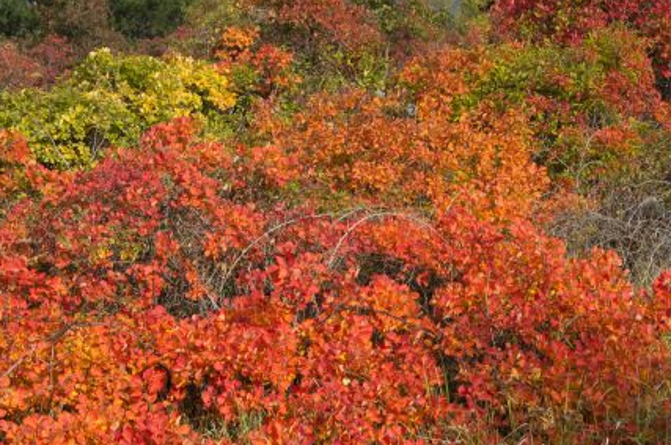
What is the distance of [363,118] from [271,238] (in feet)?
11.5

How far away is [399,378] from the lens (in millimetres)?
4147

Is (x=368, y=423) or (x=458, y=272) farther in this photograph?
(x=458, y=272)

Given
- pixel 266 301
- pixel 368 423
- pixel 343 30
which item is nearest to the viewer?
pixel 368 423

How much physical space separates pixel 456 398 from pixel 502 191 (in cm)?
195

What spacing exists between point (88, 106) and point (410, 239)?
5.63m

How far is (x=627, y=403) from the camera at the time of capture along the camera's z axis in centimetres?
377

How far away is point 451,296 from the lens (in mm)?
4499

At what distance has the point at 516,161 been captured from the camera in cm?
754

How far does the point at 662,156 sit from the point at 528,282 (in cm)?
392

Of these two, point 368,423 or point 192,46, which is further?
point 192,46

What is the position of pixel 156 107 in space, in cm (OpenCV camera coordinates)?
(-201, -129, 994)

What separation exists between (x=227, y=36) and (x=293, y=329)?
921 cm

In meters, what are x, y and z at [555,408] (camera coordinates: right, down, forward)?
(1.03, 0.87, 3.89)

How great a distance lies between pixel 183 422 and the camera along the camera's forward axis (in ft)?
14.1

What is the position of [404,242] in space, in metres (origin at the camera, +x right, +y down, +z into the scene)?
(0.41, 0.12, 5.01)

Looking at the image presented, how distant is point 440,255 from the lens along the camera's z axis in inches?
193

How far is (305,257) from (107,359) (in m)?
1.15

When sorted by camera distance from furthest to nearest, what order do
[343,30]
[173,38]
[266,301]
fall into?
[173,38], [343,30], [266,301]

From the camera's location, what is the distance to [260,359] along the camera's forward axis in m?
4.17

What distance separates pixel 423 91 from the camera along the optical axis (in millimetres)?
9614

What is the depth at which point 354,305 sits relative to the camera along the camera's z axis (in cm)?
452
